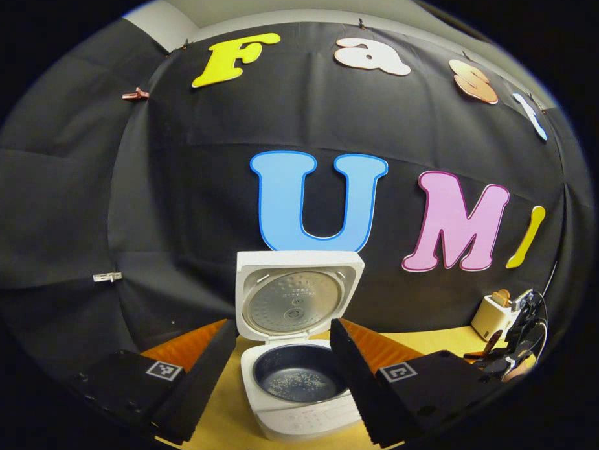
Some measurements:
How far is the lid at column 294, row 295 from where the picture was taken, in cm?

35.6 cm

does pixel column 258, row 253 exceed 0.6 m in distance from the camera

No

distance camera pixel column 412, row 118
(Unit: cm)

40.5 cm

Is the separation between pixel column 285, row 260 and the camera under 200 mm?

No

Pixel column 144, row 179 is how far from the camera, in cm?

52.0 cm

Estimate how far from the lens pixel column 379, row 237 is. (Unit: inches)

19.1 in

